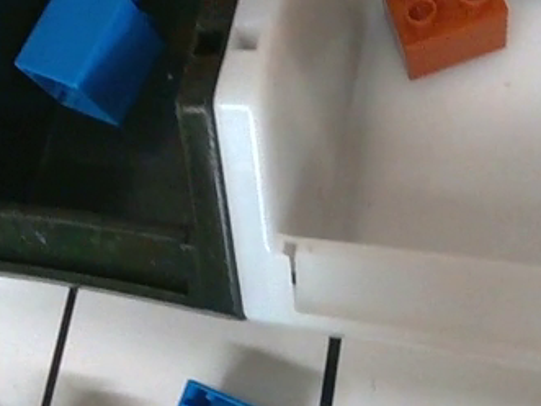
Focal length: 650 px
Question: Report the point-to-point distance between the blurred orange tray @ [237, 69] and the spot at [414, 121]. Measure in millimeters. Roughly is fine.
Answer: not in the image

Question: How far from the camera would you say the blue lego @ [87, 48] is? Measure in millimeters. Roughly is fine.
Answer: 225

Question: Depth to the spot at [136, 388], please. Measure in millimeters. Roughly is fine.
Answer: 213

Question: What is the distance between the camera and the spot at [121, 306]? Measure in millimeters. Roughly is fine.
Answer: 226

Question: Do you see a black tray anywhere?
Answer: yes

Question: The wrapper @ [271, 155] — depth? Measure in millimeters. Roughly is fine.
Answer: not in the image

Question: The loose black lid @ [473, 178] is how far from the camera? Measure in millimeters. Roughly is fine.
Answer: not in view

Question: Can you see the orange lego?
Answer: yes

